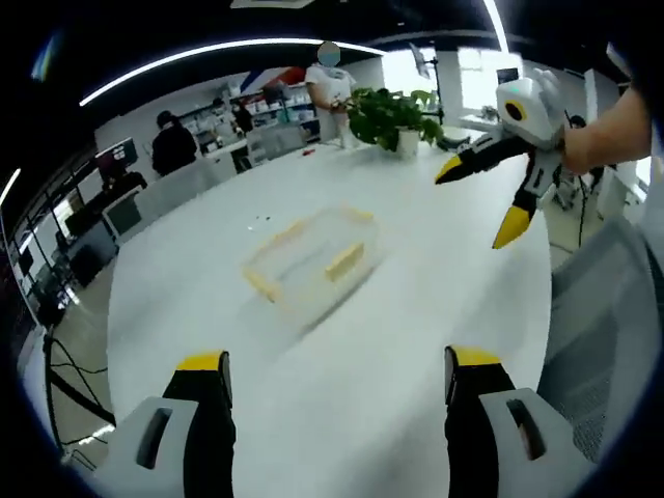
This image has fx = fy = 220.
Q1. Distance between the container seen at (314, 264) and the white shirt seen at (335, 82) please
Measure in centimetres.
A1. about 162.0 centimetres

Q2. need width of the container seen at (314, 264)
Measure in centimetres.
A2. about 12.9 centimetres

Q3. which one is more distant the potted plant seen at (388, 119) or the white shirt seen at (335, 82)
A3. the white shirt

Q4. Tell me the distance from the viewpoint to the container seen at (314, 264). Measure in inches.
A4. about 13.7 inches

